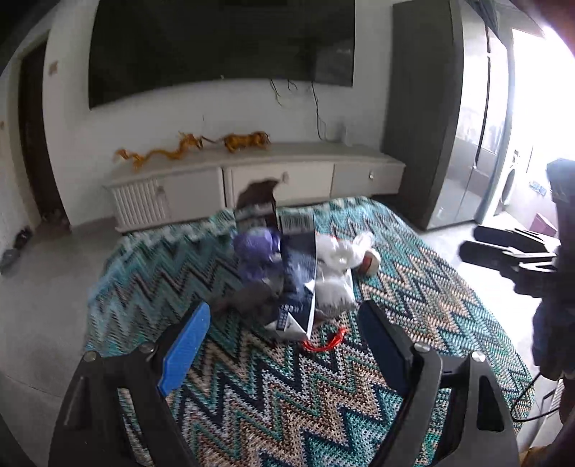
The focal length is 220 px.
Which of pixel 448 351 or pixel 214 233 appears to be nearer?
pixel 448 351

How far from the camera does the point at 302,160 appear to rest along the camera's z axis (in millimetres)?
1089

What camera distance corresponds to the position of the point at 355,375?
19.2 centimetres

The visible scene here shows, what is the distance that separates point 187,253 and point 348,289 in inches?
9.76

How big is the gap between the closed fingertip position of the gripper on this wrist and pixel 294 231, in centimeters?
10.2

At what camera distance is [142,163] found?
3.114 feet

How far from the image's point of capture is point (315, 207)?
45.3 centimetres

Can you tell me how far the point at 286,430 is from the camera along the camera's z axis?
0.479 ft

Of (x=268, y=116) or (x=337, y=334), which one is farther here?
(x=268, y=116)

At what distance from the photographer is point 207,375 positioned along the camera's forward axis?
18.6cm

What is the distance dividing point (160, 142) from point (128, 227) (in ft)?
1.673

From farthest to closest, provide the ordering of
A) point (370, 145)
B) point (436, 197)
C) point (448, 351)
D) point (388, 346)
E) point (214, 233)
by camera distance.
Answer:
point (370, 145) > point (436, 197) > point (214, 233) > point (448, 351) > point (388, 346)

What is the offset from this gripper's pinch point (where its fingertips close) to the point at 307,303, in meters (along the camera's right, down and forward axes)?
(0.021, 0.020, 0.063)

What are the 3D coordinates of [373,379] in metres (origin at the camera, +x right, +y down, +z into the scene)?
(0.094, 0.145, 0.187)

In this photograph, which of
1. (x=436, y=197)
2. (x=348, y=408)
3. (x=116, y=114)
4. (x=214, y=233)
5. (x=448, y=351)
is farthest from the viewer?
(x=436, y=197)

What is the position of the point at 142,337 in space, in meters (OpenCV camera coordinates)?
(-0.169, 0.113, 0.206)

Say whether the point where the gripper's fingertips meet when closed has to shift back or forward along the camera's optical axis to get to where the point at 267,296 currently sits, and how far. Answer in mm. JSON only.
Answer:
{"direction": "forward", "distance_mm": 82}

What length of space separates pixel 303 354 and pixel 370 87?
65.44 inches

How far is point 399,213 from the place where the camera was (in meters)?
1.461

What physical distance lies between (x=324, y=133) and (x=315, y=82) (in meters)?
0.366

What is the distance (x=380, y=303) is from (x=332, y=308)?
0.275ft

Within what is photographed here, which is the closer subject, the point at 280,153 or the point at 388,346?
the point at 388,346

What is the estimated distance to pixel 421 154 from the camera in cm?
115.8

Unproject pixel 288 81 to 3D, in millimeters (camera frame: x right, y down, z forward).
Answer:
(24, -954, 1048)

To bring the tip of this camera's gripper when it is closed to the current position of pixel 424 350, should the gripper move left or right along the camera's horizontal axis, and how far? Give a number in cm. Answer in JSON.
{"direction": "right", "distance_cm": 5.5}

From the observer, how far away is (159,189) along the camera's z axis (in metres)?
0.925

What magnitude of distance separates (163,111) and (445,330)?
139.5 centimetres
